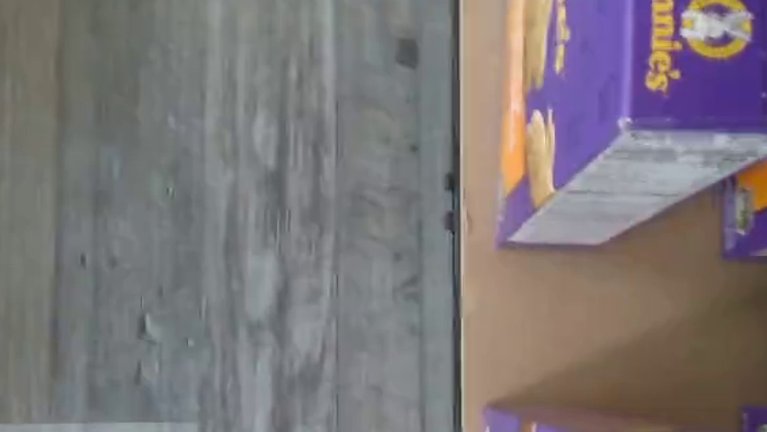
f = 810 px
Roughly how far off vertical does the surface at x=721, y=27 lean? about 88 deg
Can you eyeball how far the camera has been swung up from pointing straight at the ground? about 10 deg
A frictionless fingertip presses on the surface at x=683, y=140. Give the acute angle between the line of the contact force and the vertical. about 89 deg
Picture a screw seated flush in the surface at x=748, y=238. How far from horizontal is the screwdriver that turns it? about 2 deg
